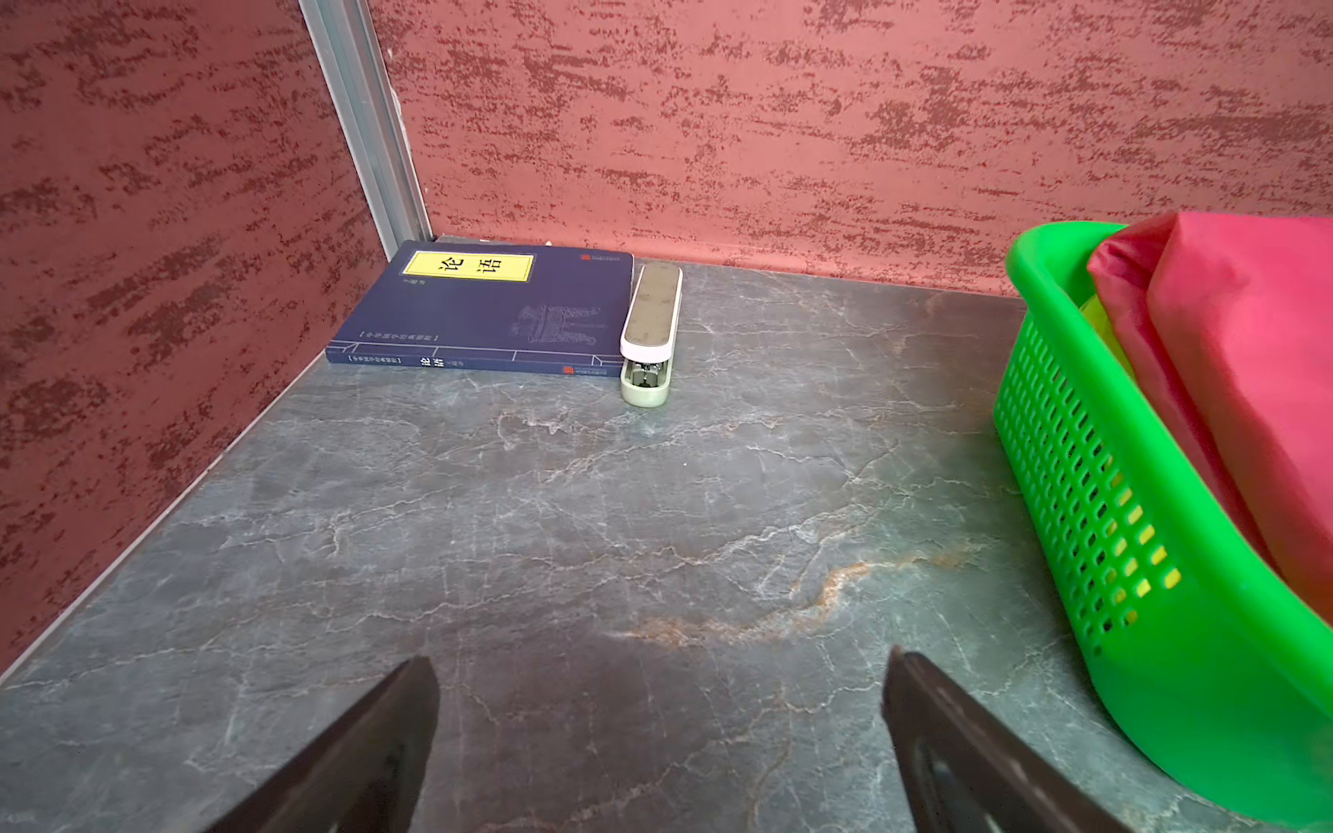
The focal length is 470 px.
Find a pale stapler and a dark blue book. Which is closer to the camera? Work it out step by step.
Pale stapler: at (649, 323), depth ≈ 27.0 cm
Dark blue book: at (489, 309), depth ≈ 32.5 cm
Comparison: 27.0 < 32.5
Answer: pale stapler
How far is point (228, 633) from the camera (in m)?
0.18
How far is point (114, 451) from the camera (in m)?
0.24
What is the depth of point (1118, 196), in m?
0.38
